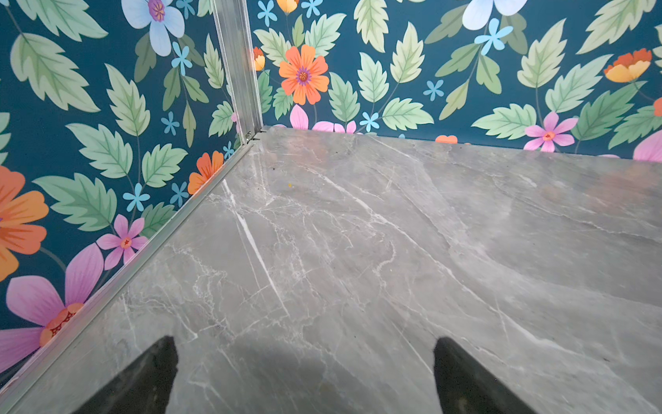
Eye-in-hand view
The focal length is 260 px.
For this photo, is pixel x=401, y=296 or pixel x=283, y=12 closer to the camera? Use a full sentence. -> In this photo, of pixel x=401, y=296 and pixel x=283, y=12, the one closer to the camera is pixel x=401, y=296.
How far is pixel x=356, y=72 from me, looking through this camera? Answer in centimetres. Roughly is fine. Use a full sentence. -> In this image, the depth of pixel x=356, y=72 is roughly 42 cm.
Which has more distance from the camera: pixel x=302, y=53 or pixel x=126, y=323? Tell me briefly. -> For pixel x=126, y=323 versus pixel x=302, y=53, the deeper object is pixel x=302, y=53.
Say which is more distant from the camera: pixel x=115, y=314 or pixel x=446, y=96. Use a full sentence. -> Ranking pixel x=115, y=314 and pixel x=446, y=96 by depth, the farther comes out as pixel x=446, y=96.
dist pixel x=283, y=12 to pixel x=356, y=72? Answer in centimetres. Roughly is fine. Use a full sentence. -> The real-world distance between pixel x=283, y=12 and pixel x=356, y=72 is approximately 14 cm.
